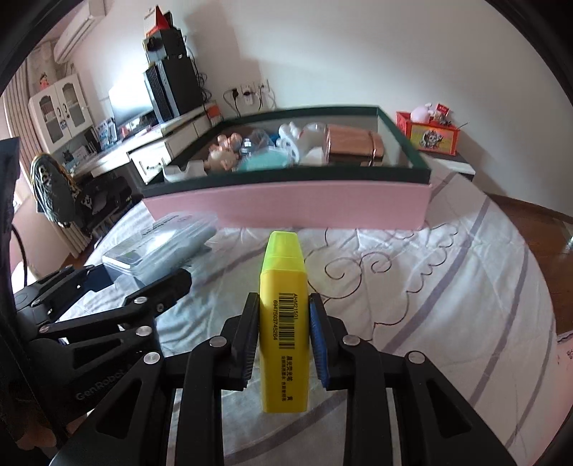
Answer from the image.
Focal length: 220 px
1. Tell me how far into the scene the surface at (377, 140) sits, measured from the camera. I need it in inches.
approx. 6.7 inches
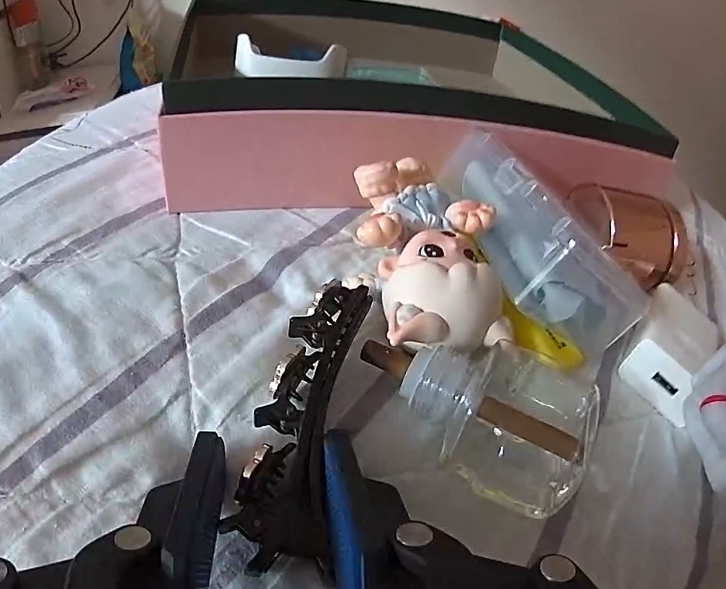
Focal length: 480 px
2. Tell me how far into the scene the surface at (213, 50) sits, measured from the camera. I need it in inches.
approx. 13.2 inches
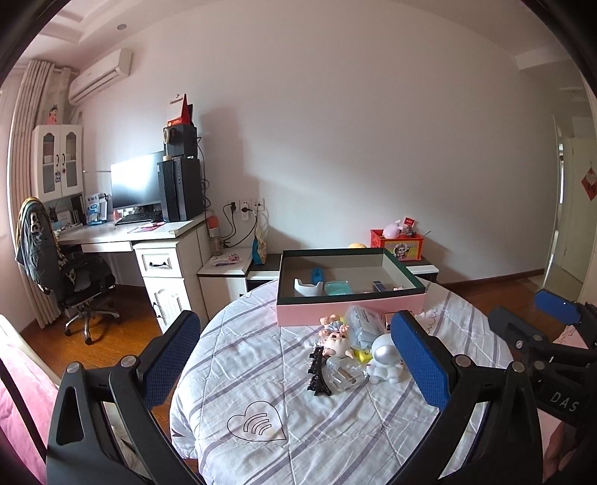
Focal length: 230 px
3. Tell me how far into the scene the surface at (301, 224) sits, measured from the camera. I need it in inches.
approx. 60.5 inches
